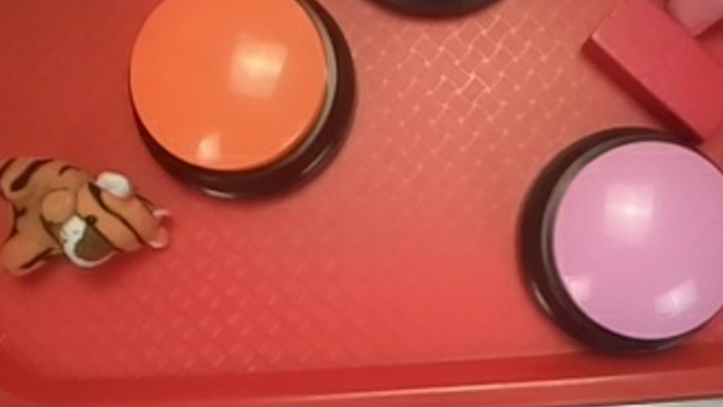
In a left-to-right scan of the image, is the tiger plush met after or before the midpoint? before
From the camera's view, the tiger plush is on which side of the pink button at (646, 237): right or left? left
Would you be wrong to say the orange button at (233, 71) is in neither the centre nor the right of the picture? no
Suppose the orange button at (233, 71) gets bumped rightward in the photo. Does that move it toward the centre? yes
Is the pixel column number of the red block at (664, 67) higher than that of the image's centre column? yes
